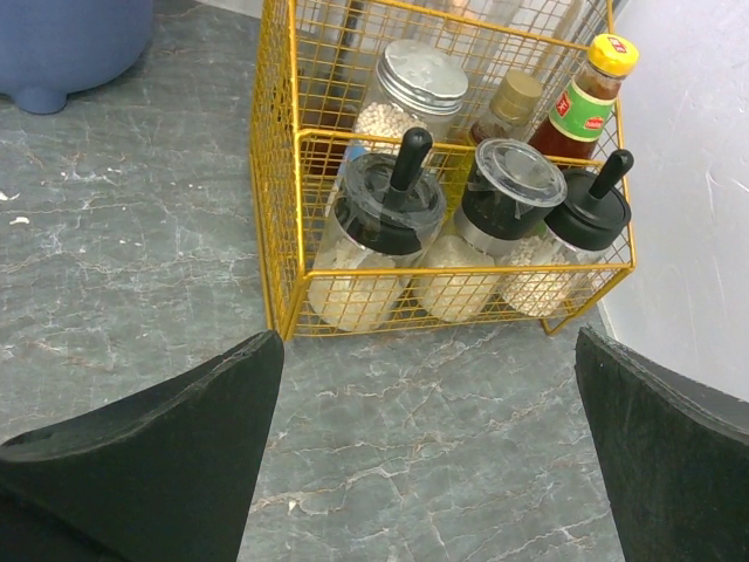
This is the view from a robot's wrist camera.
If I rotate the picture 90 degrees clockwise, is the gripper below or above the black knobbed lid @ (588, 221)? above
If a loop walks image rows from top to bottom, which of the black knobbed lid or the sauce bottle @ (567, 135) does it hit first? the sauce bottle
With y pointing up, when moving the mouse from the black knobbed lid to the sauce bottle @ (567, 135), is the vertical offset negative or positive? positive
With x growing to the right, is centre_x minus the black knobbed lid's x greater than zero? no
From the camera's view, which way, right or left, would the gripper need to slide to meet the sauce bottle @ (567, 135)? right
